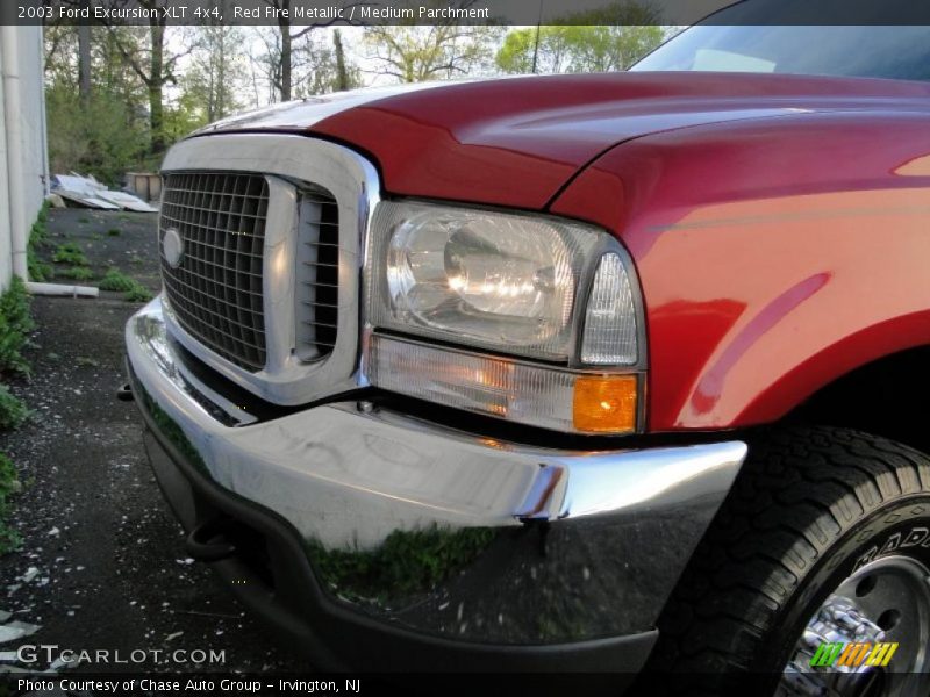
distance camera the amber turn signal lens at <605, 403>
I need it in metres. 1.75m
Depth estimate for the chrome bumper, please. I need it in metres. 1.71m
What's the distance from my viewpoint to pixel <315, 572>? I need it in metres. 1.87m
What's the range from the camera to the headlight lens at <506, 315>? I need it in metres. 1.83m
